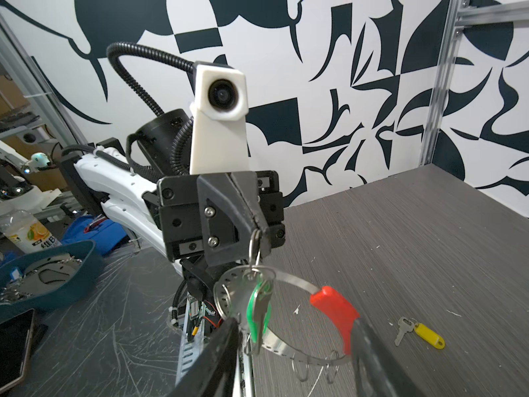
### Is a rightward sweep from the image centre the one that risks meeting the yellow key tag at (428, 334)?
Yes.

### Nudging the small silver key at (401, 328) so it sits nearer the image's vertical centre line means moving it which way, right or left?
Left.

